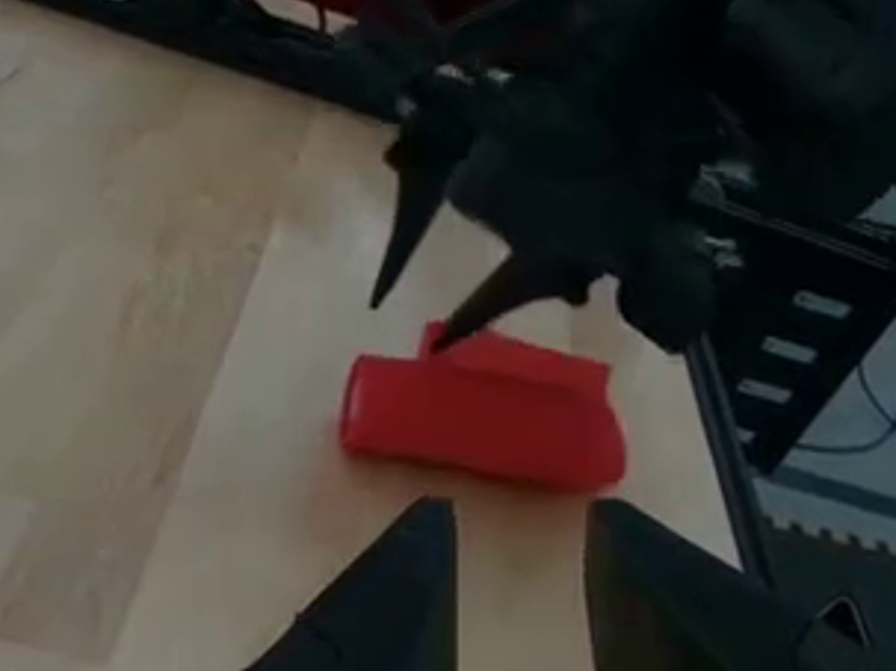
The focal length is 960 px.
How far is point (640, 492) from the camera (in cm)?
45.8
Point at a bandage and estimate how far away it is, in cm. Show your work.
Pixel: (483, 415)
Edges: (346, 378), (623, 429)
Size in the image = √((623 - 346)² + (429 - 378)²) = 282 px
True size ≈ 12.7 cm
Depth = focal length · true size / size in the image = 960 · 12.7 / 282 = 43.2 cm
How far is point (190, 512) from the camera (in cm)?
35.6
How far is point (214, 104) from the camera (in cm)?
61.3
